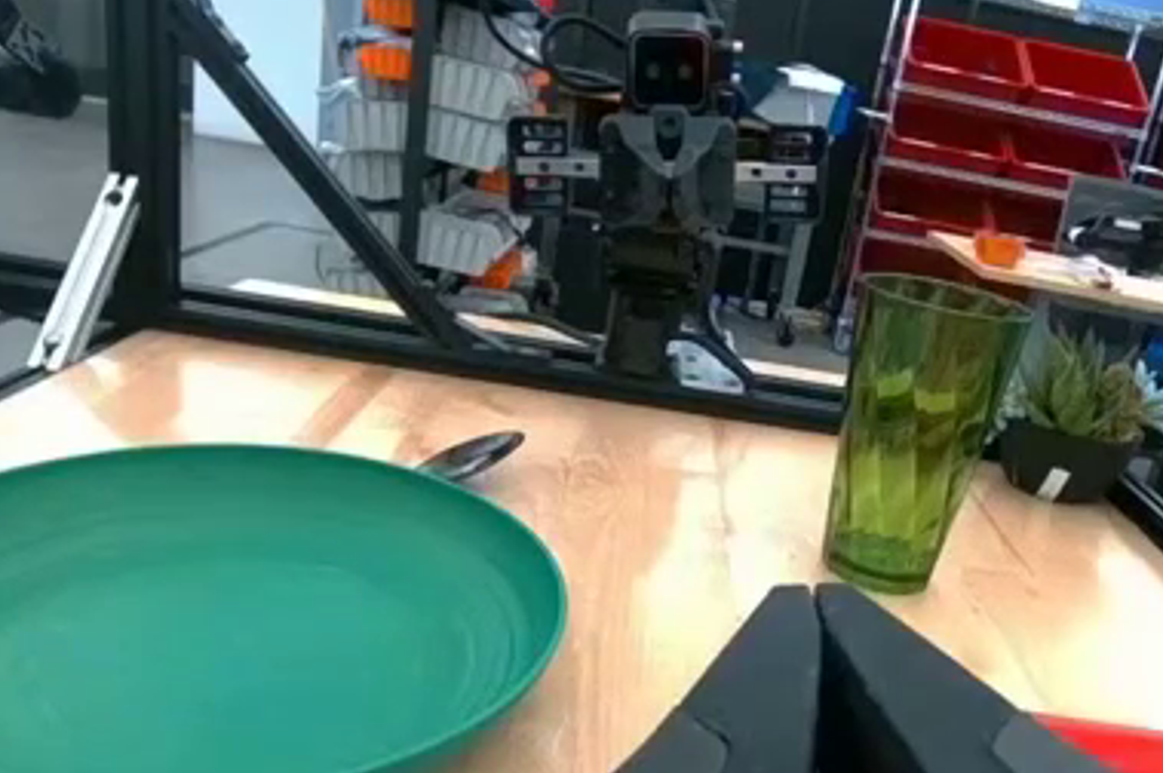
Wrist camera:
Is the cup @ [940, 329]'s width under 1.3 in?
nope

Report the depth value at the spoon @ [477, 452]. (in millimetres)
573 mm

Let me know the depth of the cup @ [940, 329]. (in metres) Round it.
0.49 m

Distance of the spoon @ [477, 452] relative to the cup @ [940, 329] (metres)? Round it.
0.27 m

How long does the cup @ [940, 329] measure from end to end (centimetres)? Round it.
17 cm

